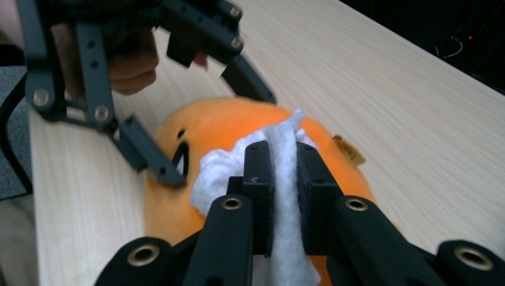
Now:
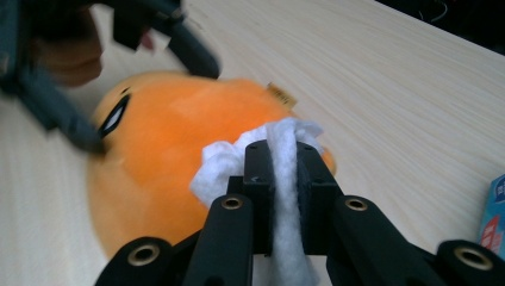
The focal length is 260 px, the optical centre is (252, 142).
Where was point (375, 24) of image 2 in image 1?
[405, 63]
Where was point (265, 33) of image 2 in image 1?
[301, 60]
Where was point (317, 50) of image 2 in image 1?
[351, 83]
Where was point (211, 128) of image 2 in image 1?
hidden
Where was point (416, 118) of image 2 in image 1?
[444, 162]
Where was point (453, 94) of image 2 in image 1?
[479, 142]
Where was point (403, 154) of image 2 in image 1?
[433, 197]
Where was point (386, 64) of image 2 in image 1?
[416, 105]
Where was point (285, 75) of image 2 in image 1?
[321, 105]
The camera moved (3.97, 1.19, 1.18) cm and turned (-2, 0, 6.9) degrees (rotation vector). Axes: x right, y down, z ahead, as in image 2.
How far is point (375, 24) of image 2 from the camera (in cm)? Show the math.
Match in image 1: (405, 63)
Lens distortion: small
Corrected for the turn = (405, 63) rotated by (2, 0, -6.9) degrees = (396, 35)
Shift in x = 396 − 375 = 21 px
Pixels from centre = 396 − 252 = 144 px
Depth = (focal length × move right − pixels from centre × move ahead) / shift = (260 × 3.97 − 144 × 1.18) / 21 = (1032.2 − 169.92) / 21 = 862.28 / 21 = 41.1 cm
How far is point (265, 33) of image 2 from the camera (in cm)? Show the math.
Match in image 1: (301, 60)
Lens distortion: small
Corrected for the turn = (301, 60) rotated by (2, 0, -6.9) degrees = (291, 45)
Shift in x = 291 − 265 = 26 px
Pixels from centre = 291 − 252 = 39 px
Depth = (focal length × move right − pixels from centre × move ahead) / shift = (260 × 3.97 − 39 × 1.18) / 26 = (1032.2 − 46.02) / 26 = 986.18 / 26 = 37.9 cm
